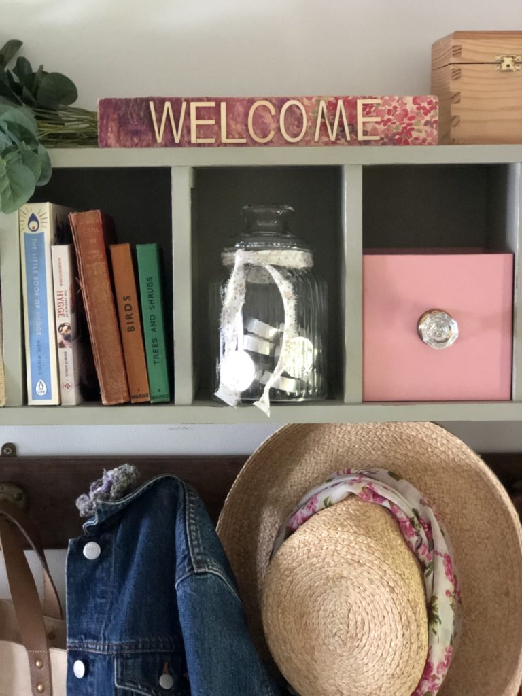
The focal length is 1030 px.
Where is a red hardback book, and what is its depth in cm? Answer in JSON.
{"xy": [100, 300], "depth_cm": 94.2}
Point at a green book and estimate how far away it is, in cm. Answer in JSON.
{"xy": [153, 321], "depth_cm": 95.2}
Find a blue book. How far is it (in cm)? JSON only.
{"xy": [40, 297], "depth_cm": 93.9}
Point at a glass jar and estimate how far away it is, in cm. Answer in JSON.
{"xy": [268, 315], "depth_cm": 96.9}
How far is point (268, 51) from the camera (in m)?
1.083
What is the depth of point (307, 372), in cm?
97.3
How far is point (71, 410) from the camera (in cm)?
94.1
